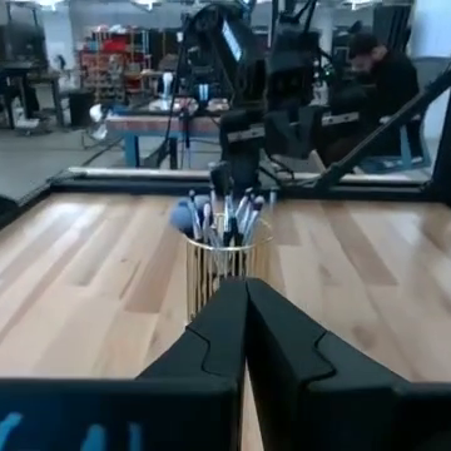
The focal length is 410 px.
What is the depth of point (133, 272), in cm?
48.2
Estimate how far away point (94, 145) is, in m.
4.489
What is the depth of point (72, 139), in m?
4.843
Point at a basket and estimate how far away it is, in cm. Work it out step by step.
Position in the image: (217, 263)
Endpoints: (186, 280), (268, 259)
Span in pixels = √((268 - 186)² + (280 - 259)²) = 85 px
Actual span ≈ 7.3 cm
Distance = focal length · actual span / span in pixels = 410 · 7.3 / 85 = 35.2 cm
